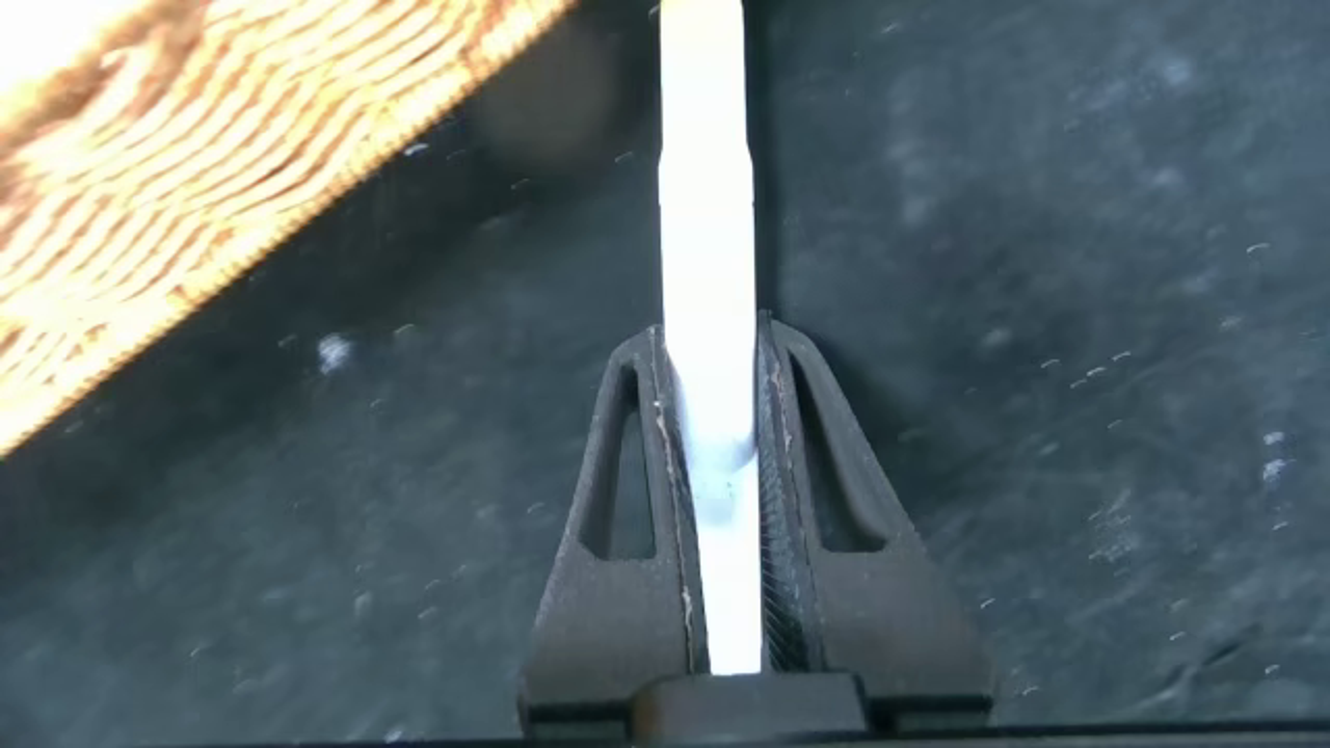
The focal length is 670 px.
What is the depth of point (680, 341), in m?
0.10
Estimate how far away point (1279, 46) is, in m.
0.11
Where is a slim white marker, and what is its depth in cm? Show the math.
Pixel: (703, 208)
Edges: (663, 338), (754, 336)
Size in pixels = √((754 − 663)² + (338 − 336)²) = 91 px
Physical size ≈ 1.4 cm
Depth = focal length × physical size / size in pixels = 670 × 1.4 / 91 = 10.3 cm
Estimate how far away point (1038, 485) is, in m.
0.13
